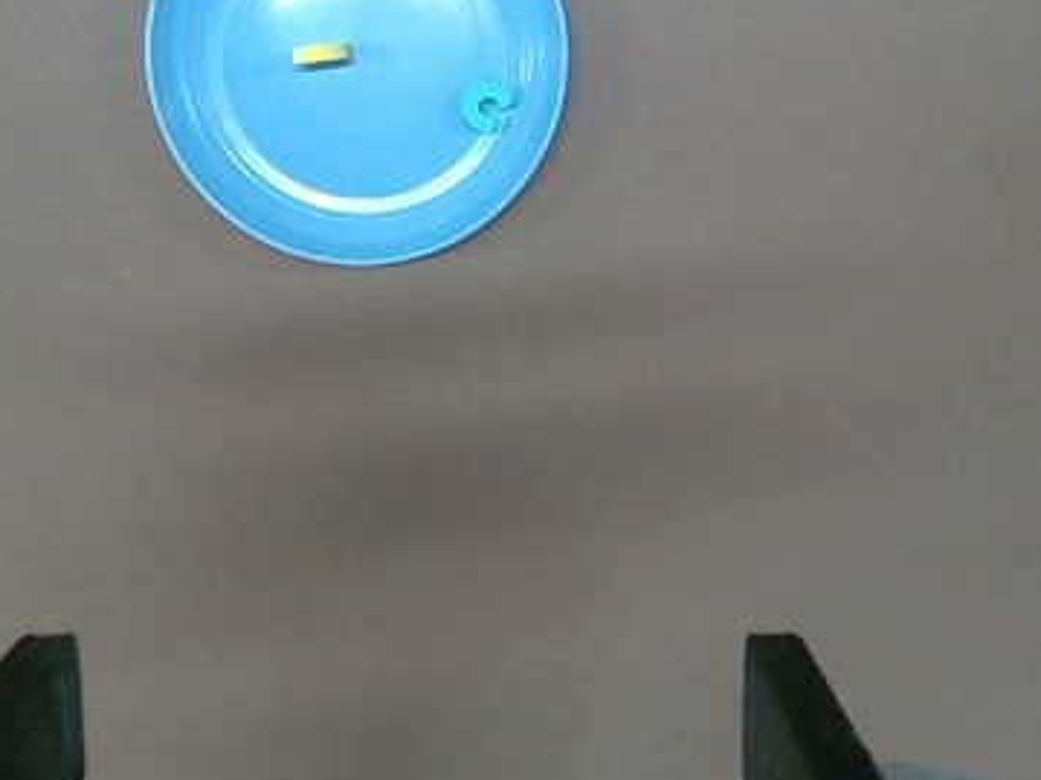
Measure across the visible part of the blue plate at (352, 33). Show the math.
Actual size: about 19.6 cm
Edges: (146, 53), (566, 53)
Size in pixels = 566 - 146 = 420 px
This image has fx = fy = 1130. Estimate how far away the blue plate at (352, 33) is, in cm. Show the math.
Depth = focal length * actual size / size in pixels = 1130 * 19.6 / 420 = 52.7 cm
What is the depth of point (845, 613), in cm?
59.9
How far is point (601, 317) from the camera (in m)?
0.57
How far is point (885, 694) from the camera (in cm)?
60.7
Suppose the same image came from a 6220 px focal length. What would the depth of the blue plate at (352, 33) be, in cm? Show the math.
Depth = focal length * actual size / size in pixels = 6220 * 19.6 / 420 = 290.3 cm
